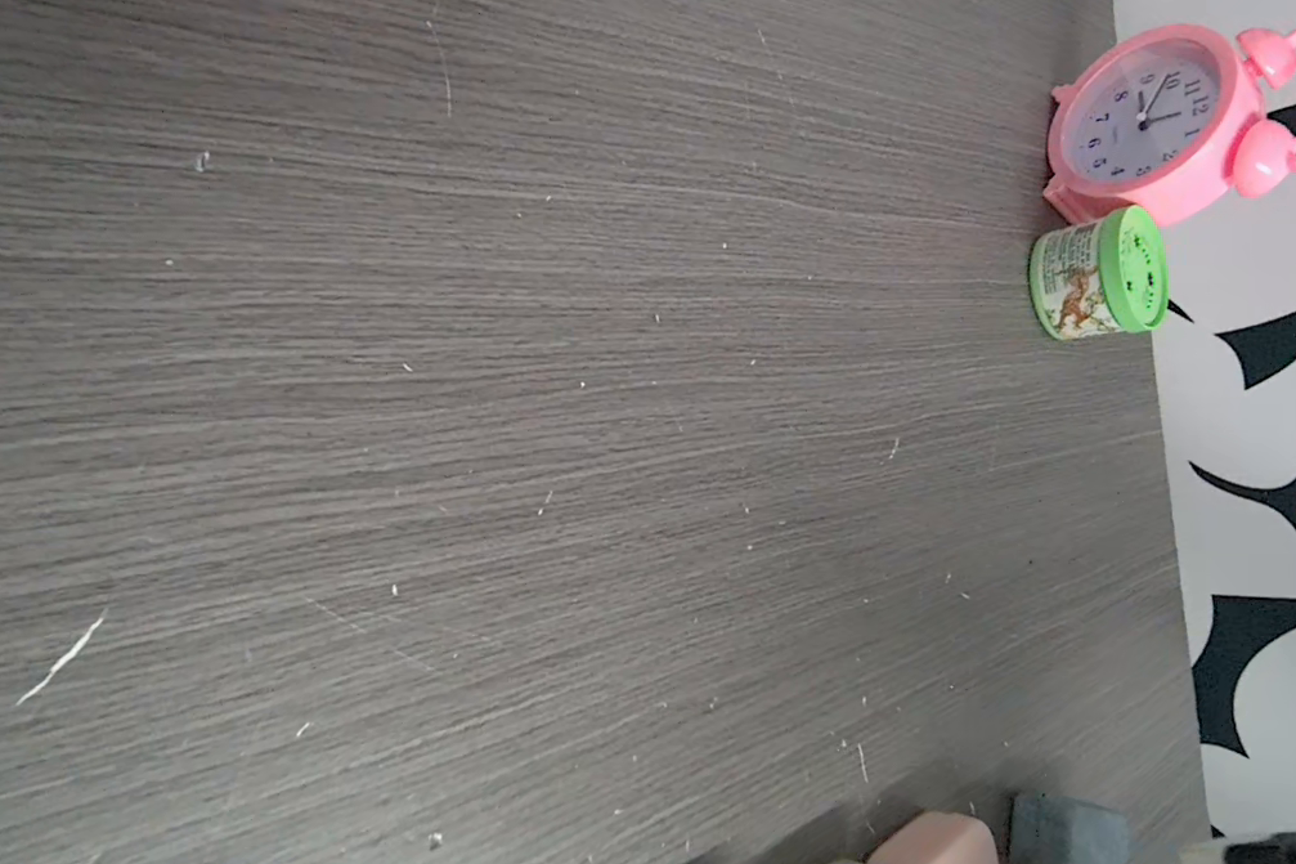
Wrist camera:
Not the length, the width: how wide is the green-lidded jar?
A. 26.9 cm B. 14.6 cm C. 4.3 cm D. 7.9 cm
Answer: D. 7.9 cm
Work out how far the pink alarm clock is from the camera's viewpoint.
A. 108.5 cm B. 49.7 cm C. 237.0 cm D. 517.6 cm
Answer: B. 49.7 cm
Distance of the green-lidded jar from the lens?
A. 27.7 cm B. 87.5 cm C. 49.2 cm D. 15.6 cm
Answer: C. 49.2 cm
Roughly how far is the green-lidded jar near (1099, 281) from the pink alarm clock near (1169, 135) in the actual scene?
A. 19.2 cm B. 13.1 cm C. 9.0 cm
Answer: C. 9.0 cm
